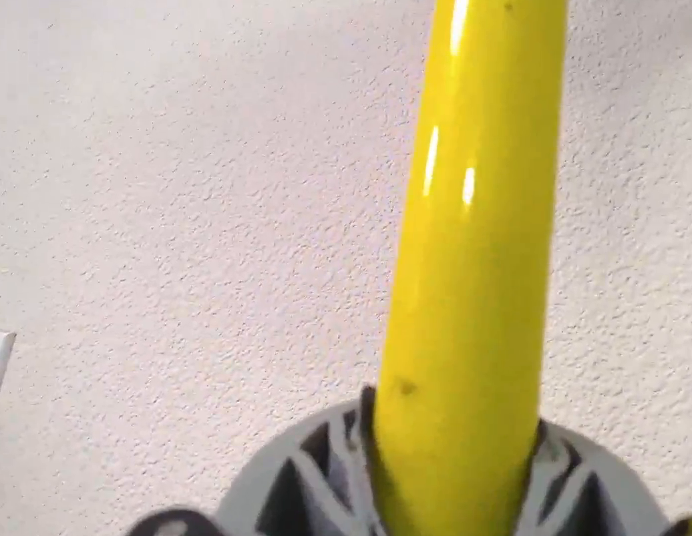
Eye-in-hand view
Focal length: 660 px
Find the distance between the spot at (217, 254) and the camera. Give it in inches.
17.4
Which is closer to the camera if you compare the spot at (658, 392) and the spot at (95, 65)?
spot at (658, 392)
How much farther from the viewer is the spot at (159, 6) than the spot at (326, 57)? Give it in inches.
5.3
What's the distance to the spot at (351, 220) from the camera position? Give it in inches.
15.6
